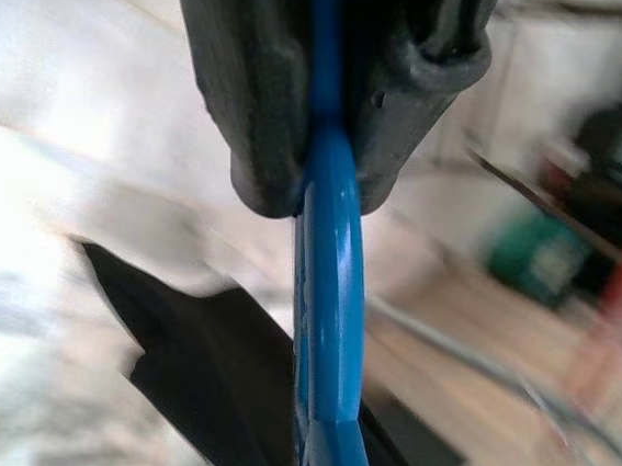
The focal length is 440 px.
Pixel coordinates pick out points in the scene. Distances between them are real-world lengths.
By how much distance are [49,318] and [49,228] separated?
20.6 centimetres

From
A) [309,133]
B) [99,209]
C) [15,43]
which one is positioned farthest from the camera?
[99,209]

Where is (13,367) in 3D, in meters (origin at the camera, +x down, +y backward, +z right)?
(0.278, -0.867, -0.611)

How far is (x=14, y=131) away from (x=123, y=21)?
258mm

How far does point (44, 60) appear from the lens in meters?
0.684

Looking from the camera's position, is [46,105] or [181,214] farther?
[181,214]

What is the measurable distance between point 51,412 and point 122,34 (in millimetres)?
830

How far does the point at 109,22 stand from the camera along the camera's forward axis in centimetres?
71.8

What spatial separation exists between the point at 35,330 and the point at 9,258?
178mm

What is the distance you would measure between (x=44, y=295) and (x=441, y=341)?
2.498 ft

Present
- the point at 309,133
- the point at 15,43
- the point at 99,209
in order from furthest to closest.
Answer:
the point at 99,209
the point at 15,43
the point at 309,133

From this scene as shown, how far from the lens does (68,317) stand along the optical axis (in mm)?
900

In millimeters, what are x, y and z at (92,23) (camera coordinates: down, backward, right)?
(-346, -704, -360)

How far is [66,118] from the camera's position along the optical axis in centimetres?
74.1

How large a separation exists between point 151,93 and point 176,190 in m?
0.208

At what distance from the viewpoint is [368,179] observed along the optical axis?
0.079 meters

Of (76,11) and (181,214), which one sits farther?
(181,214)

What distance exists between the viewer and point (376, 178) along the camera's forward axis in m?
0.079

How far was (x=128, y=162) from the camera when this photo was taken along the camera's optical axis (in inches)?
33.03

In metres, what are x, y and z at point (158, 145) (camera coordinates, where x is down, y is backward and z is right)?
(-0.176, -0.861, -0.305)

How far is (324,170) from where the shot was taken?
68 millimetres

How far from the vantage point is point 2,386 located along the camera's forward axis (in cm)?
86.8
